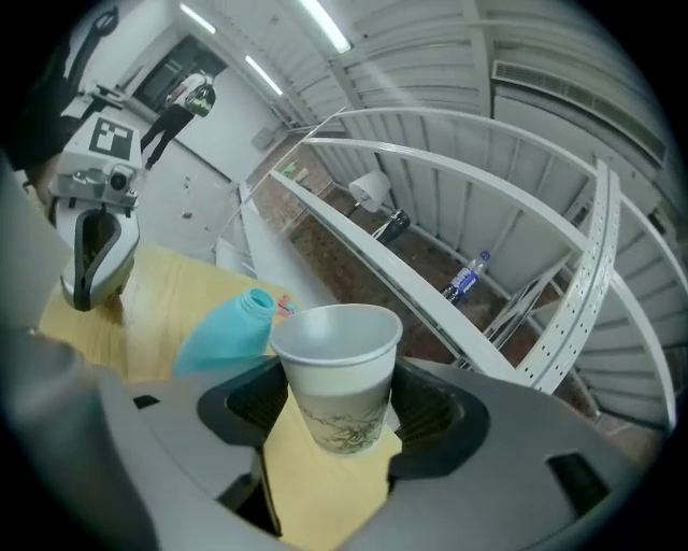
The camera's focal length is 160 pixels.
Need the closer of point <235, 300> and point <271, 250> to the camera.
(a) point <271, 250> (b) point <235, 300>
b
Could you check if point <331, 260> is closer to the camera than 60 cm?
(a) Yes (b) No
b
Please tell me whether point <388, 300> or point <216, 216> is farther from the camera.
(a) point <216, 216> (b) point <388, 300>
a
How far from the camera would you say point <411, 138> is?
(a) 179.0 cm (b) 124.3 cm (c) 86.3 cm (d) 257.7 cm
c
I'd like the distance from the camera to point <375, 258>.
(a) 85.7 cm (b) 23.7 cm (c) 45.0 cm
c
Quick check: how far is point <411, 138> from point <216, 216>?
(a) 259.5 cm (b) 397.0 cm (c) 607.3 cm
a
